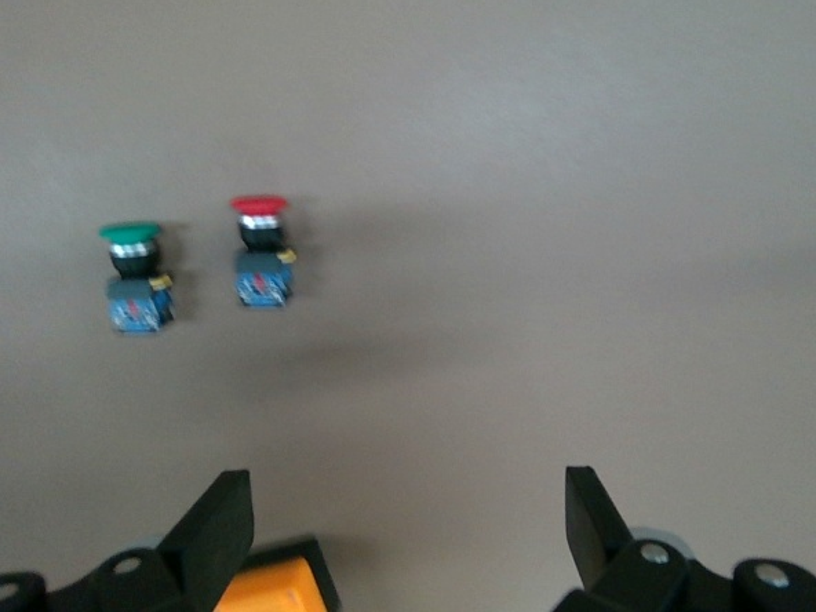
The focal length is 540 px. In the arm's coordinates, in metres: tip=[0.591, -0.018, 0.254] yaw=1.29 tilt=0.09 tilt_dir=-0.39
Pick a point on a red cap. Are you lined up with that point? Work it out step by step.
Red cap: at (268, 204)
Going straight down, the gripper lands at: (430, 292)
Gap right in the picture ≈ -0.113 m
Gap up in the picture ≈ 0.070 m
Picture right, in the arm's axes = (cos(yaw), sin(yaw)) = (cos(1.29), sin(1.29)) = (0.277, 0.961)
Picture up, in the arm's axes = (-sin(yaw), cos(yaw)) = (-0.961, 0.277)
Move = gap right * picture right + gap up * picture up = -0.113 * (0.277, 0.961) + 0.070 * (-0.961, 0.277) = (-0.099, -0.089) m
Goal = tip + move = (0.591, -0.018) + (-0.099, -0.089) = (0.492, -0.107) m
Length of the move = sqrt((-0.099)^2 + (-0.089)^2) = 0.133 m
Lined up (within 0.02 m)? 0.133 >= 0.02, so no
